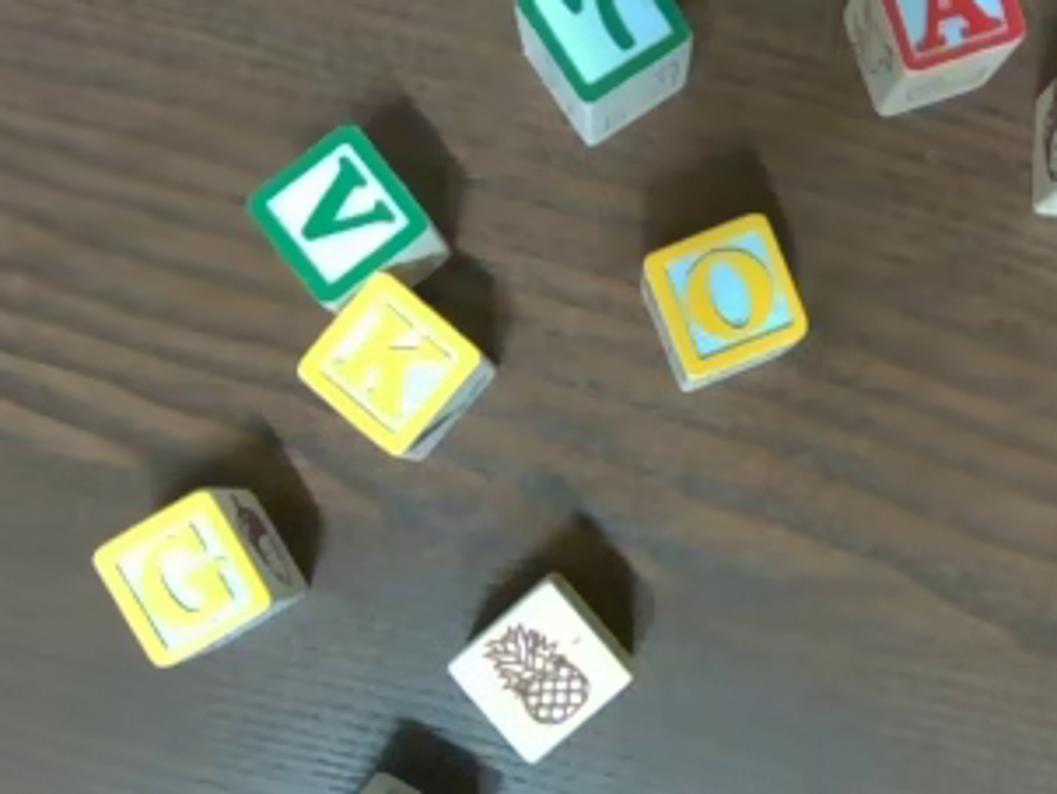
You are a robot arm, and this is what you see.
The real width of the pineapple cube is roughly 0.033 m.
The scene depth at the pineapple cube is 0.252 m.
